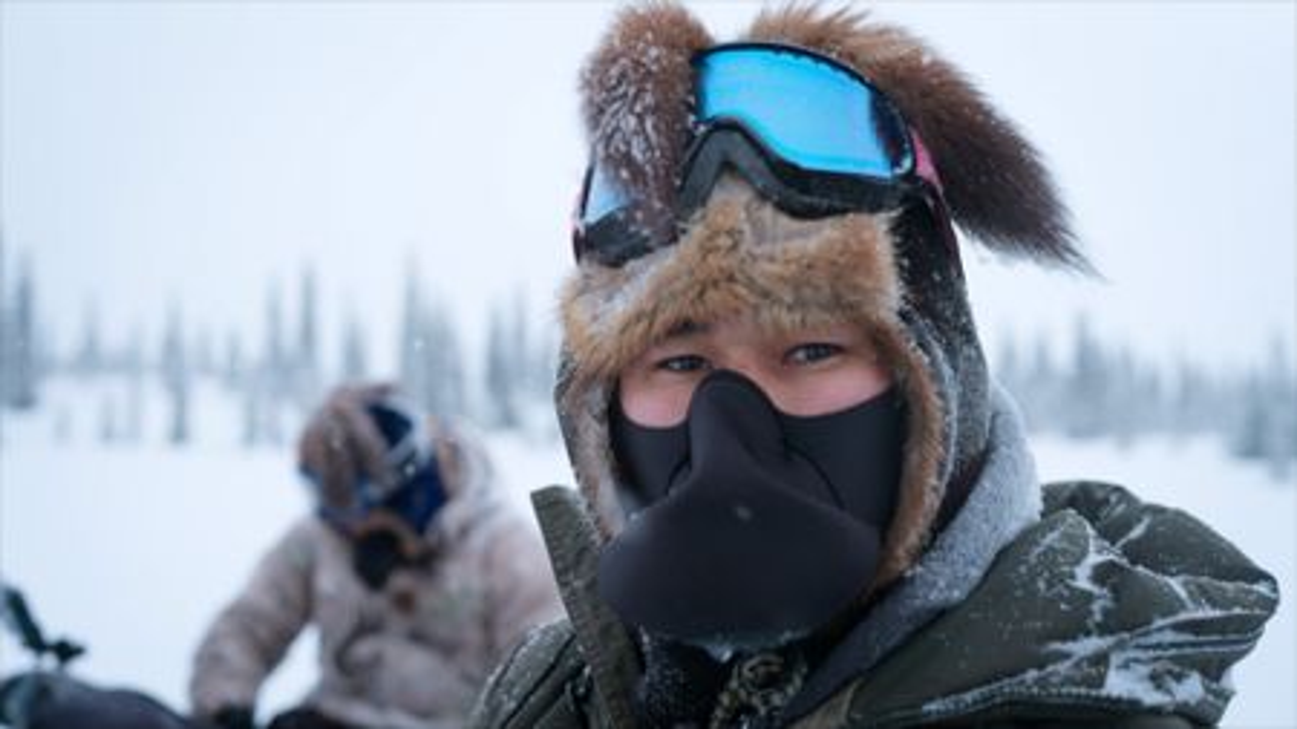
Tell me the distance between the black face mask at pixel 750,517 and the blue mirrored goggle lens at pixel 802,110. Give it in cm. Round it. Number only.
22
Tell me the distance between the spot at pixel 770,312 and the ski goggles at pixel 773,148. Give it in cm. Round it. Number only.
9
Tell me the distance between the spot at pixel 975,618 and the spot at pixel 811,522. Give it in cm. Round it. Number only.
8
